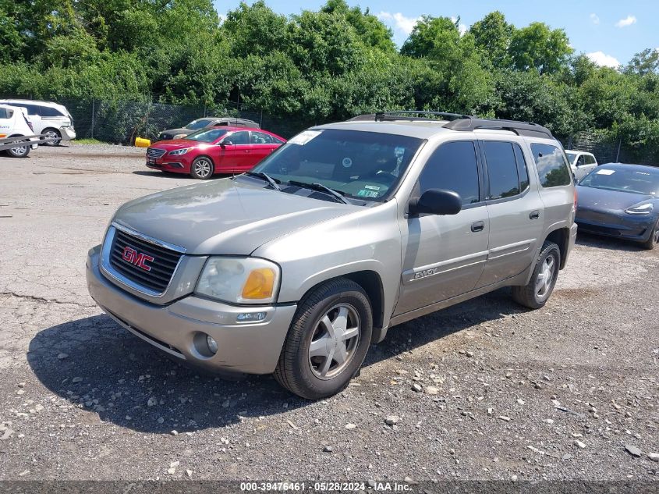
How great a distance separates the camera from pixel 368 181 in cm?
436

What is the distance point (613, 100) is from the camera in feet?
108

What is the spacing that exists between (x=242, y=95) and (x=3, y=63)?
1604 centimetres

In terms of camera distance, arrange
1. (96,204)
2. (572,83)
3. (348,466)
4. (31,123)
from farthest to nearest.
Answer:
1. (572,83)
2. (31,123)
3. (96,204)
4. (348,466)

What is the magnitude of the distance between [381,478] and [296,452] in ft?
1.65

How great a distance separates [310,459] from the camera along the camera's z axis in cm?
322

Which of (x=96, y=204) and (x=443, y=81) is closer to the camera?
(x=96, y=204)

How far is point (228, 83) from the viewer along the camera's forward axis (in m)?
29.3

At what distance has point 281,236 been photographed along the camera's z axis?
3.48 metres

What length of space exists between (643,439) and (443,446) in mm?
1346

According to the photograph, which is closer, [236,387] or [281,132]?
[236,387]

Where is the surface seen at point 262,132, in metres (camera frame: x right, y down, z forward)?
(-2.08, -3.56, 18.05)

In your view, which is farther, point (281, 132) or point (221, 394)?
point (281, 132)

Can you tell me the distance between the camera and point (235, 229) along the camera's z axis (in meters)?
3.52

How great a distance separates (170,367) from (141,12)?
3817 centimetres

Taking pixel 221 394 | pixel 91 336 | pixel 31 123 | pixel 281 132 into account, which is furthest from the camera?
pixel 281 132

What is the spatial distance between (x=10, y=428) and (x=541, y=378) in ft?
12.0

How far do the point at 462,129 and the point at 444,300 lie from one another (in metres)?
1.46

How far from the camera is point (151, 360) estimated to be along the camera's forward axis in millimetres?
4211

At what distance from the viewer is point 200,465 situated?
3.08 meters

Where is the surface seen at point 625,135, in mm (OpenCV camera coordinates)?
(15490, -5829, 30375)

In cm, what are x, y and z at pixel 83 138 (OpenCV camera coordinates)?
(-1145, -505, 2709)

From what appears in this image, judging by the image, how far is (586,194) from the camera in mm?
10812
